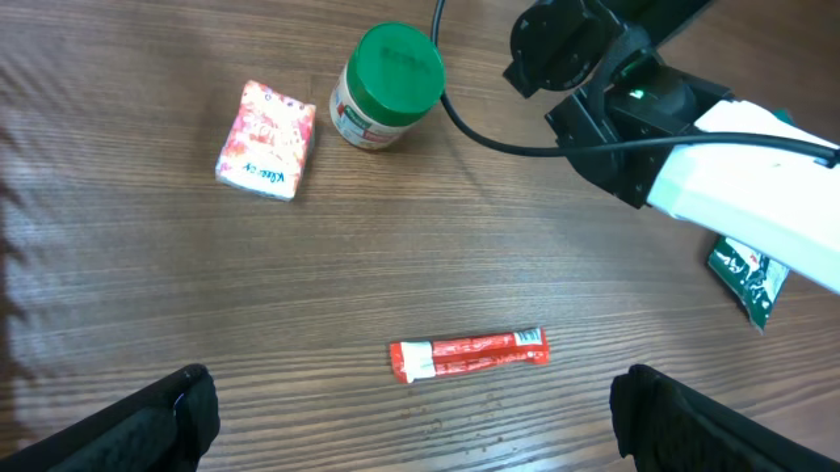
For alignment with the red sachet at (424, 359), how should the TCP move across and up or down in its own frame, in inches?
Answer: 0.1 in right and 6.8 in down
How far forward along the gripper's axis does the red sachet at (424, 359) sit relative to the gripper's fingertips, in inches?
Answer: 7.8 in
